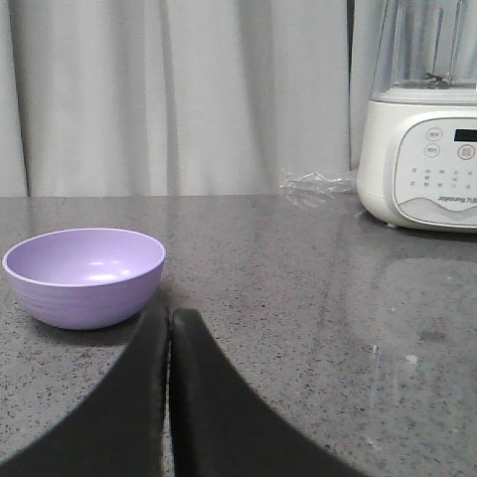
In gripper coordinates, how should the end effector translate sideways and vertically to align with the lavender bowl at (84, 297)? Left by 6.0 centimeters, then down by 10.7 centimeters.
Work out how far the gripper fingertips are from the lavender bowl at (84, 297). About 24.5 centimeters.
